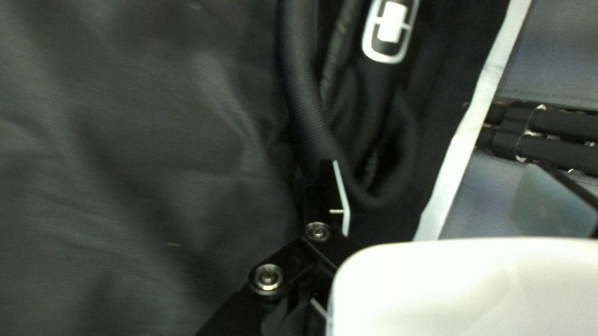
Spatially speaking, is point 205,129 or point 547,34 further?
point 547,34

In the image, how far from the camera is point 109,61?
12.9cm

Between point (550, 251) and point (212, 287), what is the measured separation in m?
0.149

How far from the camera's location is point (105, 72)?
0.128 meters

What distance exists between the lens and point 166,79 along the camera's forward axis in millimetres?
142

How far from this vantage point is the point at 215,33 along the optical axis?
151 mm

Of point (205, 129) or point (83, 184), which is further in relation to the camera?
point (205, 129)

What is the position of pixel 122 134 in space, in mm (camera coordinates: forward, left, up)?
(132, 68, 14)

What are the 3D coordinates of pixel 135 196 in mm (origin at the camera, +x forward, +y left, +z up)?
(141, 67, -11)

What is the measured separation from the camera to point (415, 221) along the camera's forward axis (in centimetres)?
26.7

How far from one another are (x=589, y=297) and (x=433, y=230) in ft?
0.766

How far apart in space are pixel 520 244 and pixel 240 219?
0.127m

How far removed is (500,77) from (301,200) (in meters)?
0.213

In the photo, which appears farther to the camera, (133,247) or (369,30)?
(369,30)

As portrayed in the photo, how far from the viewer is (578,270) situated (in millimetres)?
72

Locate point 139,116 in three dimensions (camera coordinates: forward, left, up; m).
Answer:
(0.136, 0.062, 0.022)

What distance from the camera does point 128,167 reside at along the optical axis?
137mm

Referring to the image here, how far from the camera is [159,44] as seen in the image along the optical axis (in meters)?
0.140

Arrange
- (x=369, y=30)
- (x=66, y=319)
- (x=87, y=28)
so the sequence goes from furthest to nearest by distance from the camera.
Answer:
(x=369, y=30) > (x=66, y=319) > (x=87, y=28)

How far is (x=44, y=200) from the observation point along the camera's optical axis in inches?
4.94

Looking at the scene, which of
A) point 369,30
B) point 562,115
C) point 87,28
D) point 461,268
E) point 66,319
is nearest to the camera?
point 461,268

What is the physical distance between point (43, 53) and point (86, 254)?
81mm
